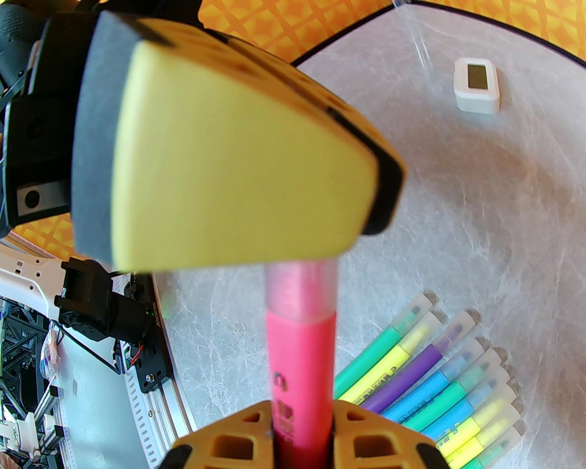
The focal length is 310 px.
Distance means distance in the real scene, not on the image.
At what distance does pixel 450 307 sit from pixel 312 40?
570mm

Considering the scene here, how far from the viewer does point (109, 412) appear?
36.2cm

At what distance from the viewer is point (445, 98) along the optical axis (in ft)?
0.994

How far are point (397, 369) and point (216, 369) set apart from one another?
0.625ft

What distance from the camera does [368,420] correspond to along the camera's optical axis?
74 mm

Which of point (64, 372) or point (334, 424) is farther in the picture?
point (64, 372)

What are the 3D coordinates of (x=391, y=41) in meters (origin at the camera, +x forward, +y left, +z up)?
(0.406, -0.161, 0.357)

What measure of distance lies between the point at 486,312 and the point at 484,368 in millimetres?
46

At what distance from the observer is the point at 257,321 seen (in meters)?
0.305

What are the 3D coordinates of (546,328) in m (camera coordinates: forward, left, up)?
(0.168, -0.193, -0.059)

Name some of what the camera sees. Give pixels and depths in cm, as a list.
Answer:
- pink pen (301, 358): 5.8 cm

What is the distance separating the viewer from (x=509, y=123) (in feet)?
0.812

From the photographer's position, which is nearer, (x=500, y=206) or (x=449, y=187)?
(x=500, y=206)

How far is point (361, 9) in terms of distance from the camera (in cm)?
49.1

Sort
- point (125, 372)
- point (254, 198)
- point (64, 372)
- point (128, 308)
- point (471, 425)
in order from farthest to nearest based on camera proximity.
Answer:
point (64, 372)
point (125, 372)
point (128, 308)
point (471, 425)
point (254, 198)

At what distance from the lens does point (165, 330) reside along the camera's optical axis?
0.370 meters

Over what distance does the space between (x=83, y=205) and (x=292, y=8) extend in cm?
61.9

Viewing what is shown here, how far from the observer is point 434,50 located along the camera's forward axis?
34.9cm
